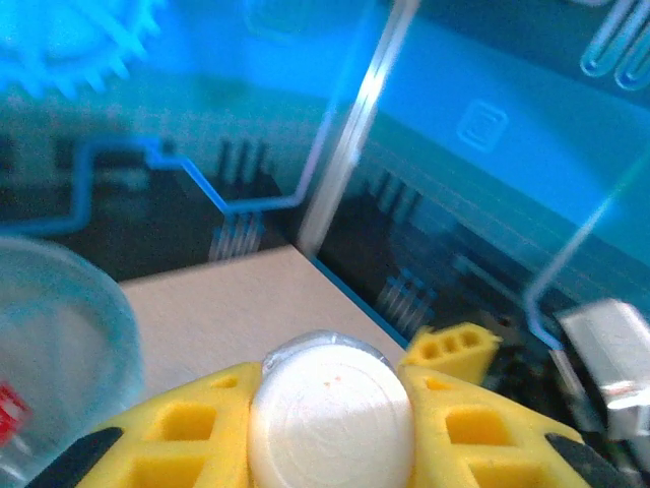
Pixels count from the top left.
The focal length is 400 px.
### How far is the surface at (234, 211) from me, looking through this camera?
Roughly 82.9 centimeters.

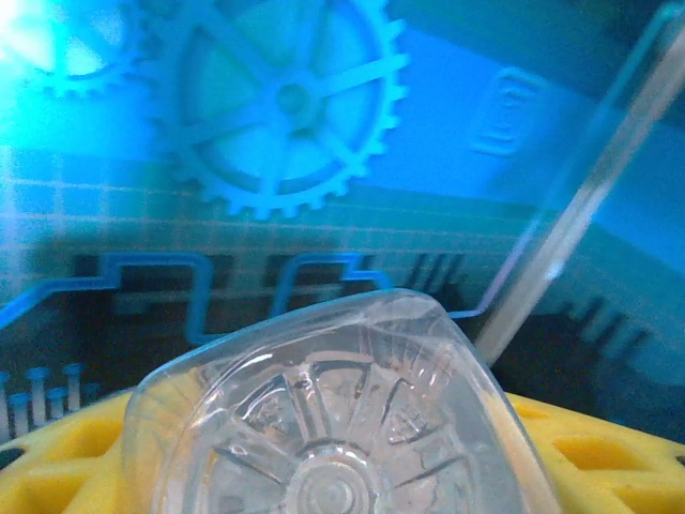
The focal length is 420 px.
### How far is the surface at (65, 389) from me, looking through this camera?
Roughly 51.4 centimeters.

